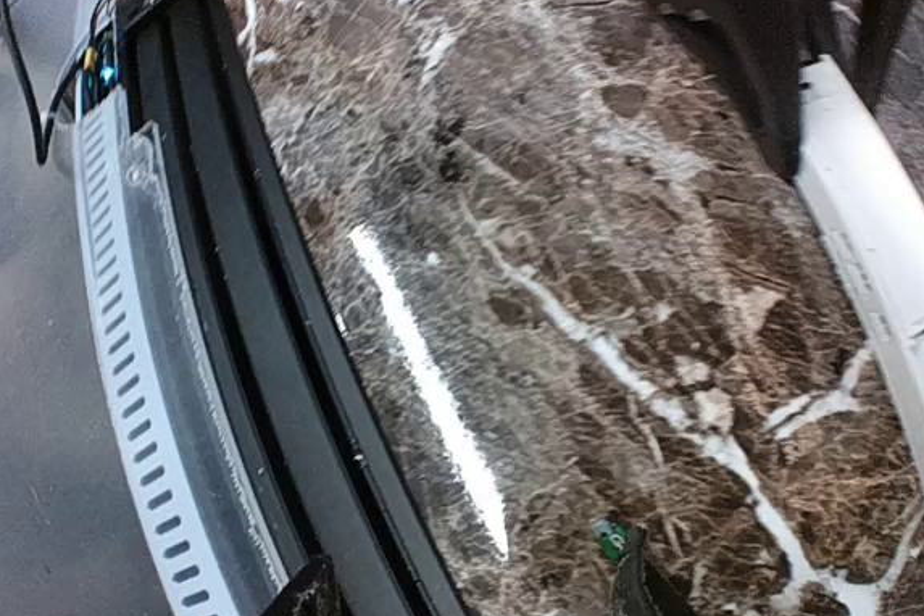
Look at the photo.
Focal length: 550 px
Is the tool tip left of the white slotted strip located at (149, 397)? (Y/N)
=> N
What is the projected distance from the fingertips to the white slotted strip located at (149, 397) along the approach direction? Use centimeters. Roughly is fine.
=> 11 cm
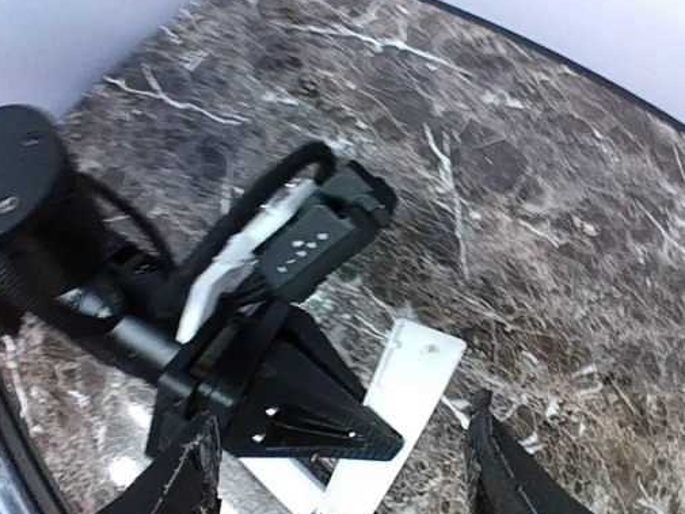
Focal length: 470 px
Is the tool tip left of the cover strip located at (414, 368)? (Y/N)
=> Y
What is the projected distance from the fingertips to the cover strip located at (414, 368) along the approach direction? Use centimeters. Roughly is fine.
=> 7 cm
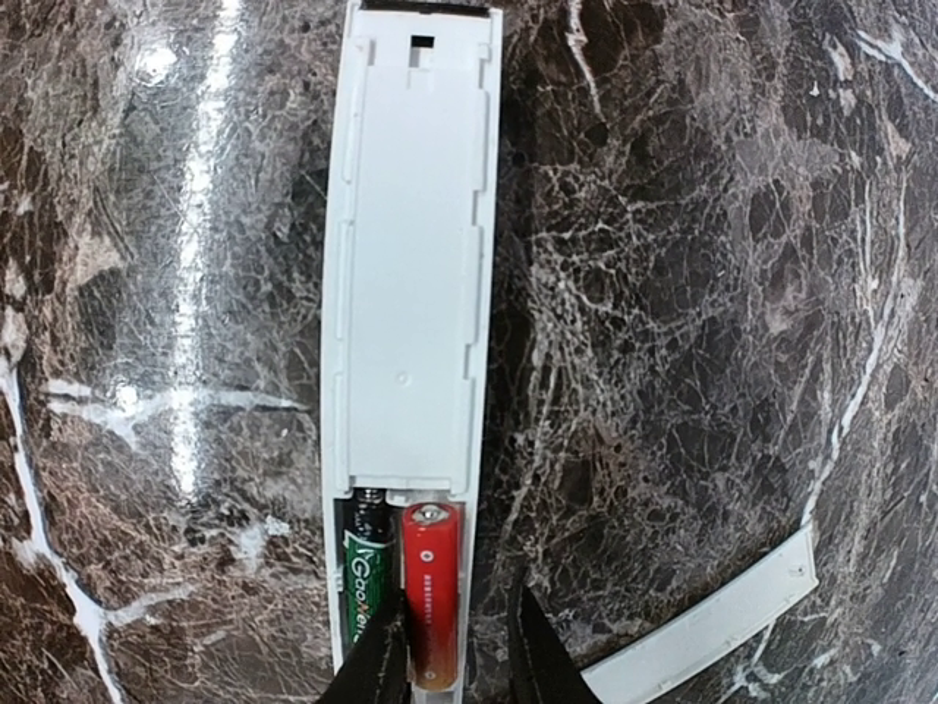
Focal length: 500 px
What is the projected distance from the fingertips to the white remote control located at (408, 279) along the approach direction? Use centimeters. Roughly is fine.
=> 2 cm
